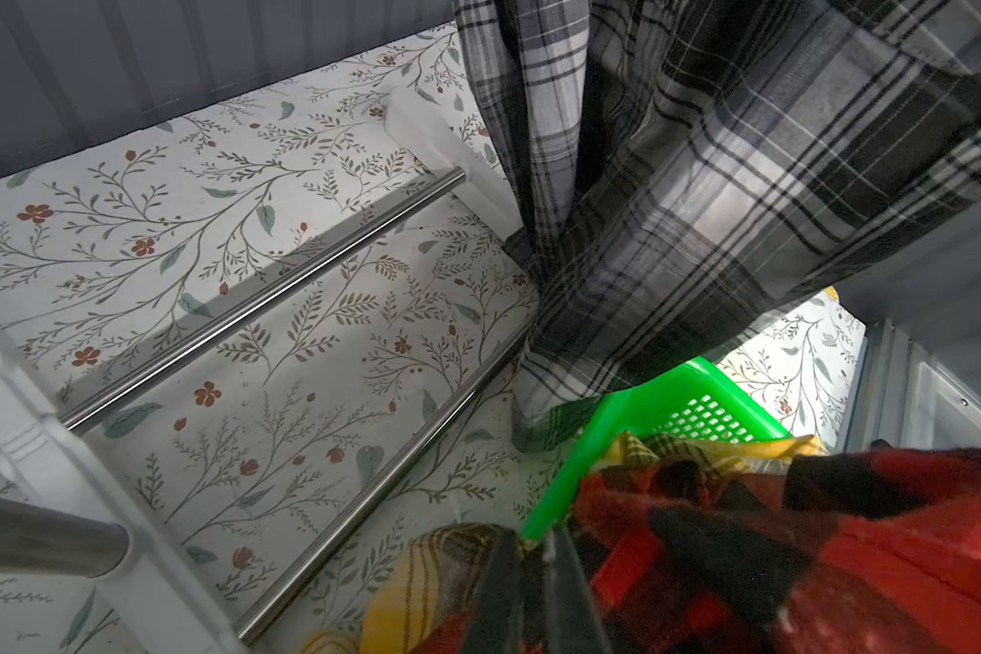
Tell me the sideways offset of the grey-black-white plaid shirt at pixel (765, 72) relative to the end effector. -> 81 mm to the right
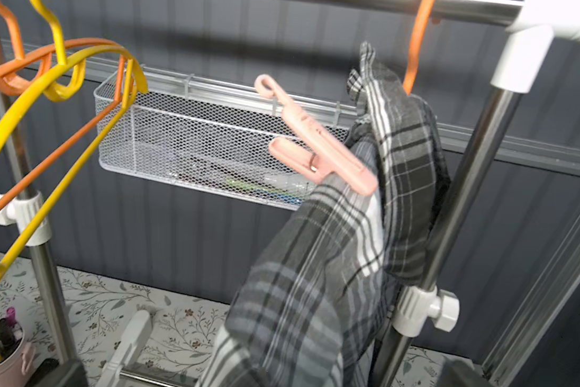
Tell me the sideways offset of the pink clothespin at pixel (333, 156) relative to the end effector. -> 30 mm to the right
